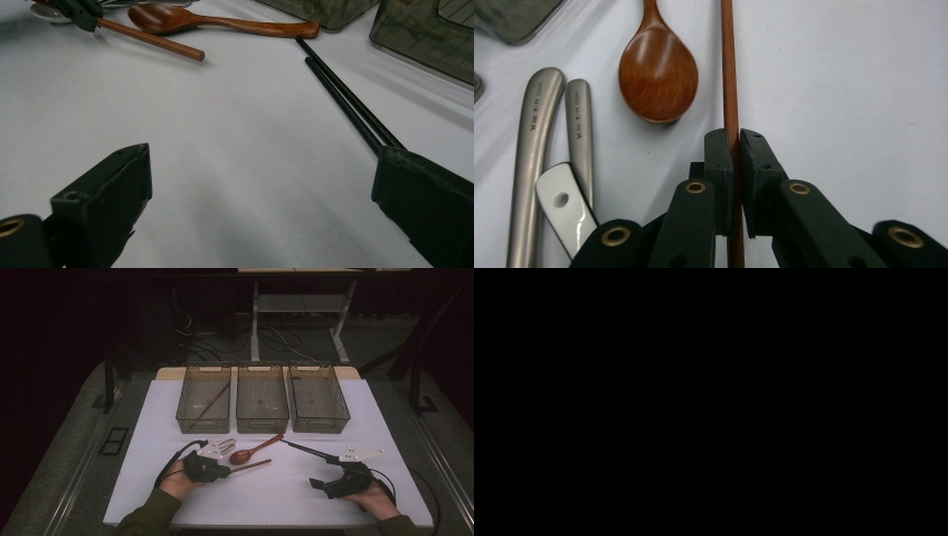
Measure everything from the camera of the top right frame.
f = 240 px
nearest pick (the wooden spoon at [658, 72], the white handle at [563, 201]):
white handle
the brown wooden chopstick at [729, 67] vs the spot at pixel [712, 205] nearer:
spot at pixel [712, 205]
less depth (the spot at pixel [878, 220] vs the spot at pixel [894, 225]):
spot at pixel [894, 225]
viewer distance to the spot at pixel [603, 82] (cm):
14.0
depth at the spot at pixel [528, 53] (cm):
14.5
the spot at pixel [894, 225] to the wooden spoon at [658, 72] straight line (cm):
11.3
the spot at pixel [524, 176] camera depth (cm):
11.2
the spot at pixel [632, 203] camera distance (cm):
11.5
